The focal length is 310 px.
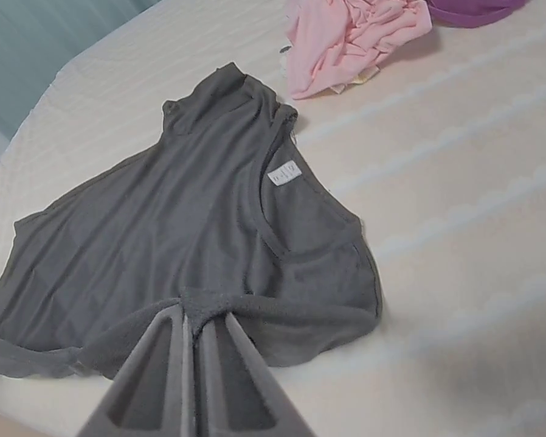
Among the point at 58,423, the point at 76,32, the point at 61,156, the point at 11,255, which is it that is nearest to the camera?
the point at 58,423

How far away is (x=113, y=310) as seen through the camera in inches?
12.98

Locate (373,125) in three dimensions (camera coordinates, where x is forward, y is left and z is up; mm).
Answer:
(337, -112, 96)

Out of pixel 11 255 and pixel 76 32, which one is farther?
pixel 76 32

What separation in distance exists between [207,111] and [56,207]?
341 mm

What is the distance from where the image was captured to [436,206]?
271 millimetres

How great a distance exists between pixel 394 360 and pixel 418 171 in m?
0.16

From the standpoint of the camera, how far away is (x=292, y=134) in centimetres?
36.9

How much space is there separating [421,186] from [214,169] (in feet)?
0.77

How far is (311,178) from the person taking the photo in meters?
0.33

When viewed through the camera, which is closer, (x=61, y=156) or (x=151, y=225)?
(x=151, y=225)

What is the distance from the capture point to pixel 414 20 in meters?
0.32

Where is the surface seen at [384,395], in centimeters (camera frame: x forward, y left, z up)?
(21.9, -8.3, -12.6)

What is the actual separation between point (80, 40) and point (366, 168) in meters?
1.92

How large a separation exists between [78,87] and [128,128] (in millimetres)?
579

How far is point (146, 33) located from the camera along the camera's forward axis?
87.6cm

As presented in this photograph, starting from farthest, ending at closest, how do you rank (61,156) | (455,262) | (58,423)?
(61,156), (58,423), (455,262)

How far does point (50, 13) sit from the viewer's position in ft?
4.04

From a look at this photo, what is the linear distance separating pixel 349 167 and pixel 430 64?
17.1 cm

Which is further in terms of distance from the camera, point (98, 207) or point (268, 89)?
point (98, 207)

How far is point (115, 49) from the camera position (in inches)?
37.36

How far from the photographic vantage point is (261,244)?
1.019 ft

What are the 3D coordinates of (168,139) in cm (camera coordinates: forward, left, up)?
(45.9, 16.0, 12.1)
